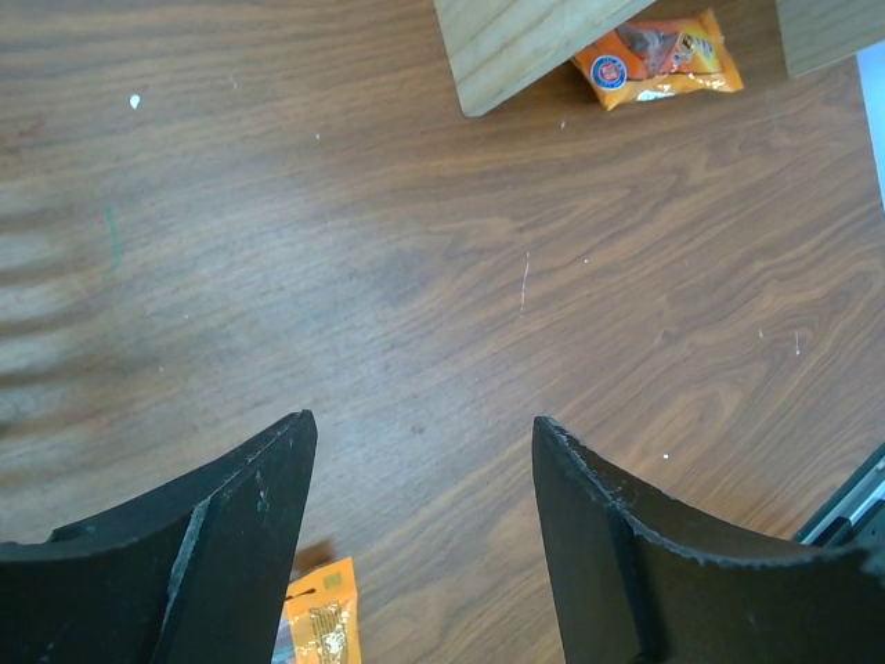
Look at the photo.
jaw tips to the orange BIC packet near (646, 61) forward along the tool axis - 0.316 meters
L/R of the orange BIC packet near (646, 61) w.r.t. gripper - right
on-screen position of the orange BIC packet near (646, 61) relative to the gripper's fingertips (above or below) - above
